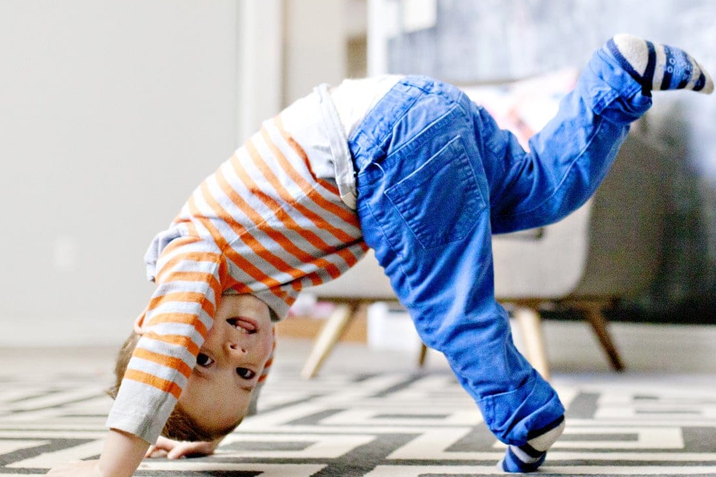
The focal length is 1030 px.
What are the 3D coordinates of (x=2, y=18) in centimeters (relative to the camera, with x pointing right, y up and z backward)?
(-136, 85, -405)

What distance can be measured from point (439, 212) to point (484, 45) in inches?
85.5

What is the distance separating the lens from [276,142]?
1107 mm

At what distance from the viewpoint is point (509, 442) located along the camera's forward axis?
102 cm

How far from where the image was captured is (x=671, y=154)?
8.31 feet

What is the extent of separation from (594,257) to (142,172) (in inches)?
101

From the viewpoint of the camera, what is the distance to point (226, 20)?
177 inches

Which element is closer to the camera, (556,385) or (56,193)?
(556,385)

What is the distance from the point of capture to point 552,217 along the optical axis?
1191mm

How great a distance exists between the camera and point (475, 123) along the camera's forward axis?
114 cm

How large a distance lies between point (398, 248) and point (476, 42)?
86.6 inches

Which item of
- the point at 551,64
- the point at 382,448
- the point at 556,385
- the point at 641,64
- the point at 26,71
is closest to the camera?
the point at 641,64

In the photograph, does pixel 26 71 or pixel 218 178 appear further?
pixel 26 71

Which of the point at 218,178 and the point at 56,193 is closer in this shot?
the point at 218,178

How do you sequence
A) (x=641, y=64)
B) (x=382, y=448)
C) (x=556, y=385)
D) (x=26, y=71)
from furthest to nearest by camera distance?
(x=26, y=71) → (x=556, y=385) → (x=382, y=448) → (x=641, y=64)

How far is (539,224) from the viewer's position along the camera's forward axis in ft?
3.96

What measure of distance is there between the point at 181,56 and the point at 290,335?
4.14ft

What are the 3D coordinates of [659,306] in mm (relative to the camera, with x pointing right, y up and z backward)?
(772, -174, -2586)

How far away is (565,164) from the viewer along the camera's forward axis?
114 centimetres

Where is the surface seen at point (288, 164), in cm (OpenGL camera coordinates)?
(-7, 8, -109)

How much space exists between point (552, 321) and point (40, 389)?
145 centimetres

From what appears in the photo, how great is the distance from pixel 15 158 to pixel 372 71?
56.2 inches

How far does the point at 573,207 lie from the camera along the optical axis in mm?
1192
